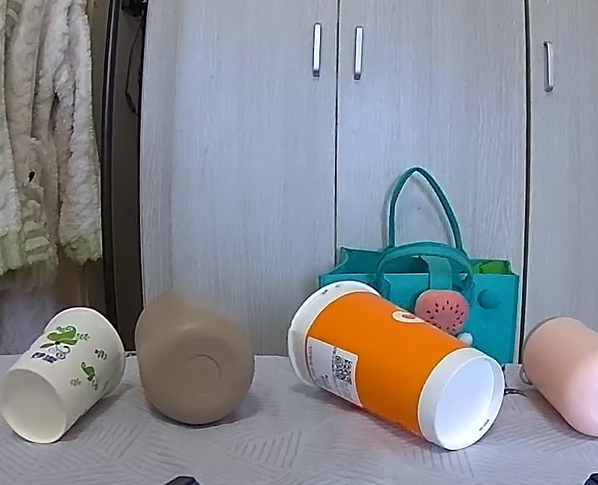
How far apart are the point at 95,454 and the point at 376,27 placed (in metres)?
0.900

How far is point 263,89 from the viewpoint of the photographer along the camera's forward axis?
3.341 ft

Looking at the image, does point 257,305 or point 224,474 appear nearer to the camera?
point 224,474

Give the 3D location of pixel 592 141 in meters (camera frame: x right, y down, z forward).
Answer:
(0.551, -0.213, 1.010)

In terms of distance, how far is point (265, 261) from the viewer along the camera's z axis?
3.400ft

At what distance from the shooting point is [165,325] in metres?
0.365

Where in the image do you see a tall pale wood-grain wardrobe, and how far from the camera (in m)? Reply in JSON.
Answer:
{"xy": [407, 77], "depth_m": 1.011}

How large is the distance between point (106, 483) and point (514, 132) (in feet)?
3.107

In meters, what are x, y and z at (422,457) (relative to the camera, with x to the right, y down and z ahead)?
(0.068, 0.120, 0.306)

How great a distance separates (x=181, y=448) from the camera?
1.045ft

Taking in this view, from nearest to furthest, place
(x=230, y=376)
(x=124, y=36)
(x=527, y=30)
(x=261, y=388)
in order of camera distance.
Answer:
1. (x=230, y=376)
2. (x=261, y=388)
3. (x=527, y=30)
4. (x=124, y=36)

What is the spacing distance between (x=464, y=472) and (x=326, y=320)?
0.464 ft

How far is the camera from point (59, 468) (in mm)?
290

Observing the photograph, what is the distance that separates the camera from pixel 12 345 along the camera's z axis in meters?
1.009

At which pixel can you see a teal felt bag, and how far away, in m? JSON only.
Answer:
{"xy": [422, 272], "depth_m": 0.878}

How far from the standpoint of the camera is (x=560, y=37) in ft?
3.276

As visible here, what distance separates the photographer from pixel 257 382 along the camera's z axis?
0.441 m

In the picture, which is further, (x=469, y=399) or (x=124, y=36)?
(x=124, y=36)

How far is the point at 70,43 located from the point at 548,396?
94.8 cm
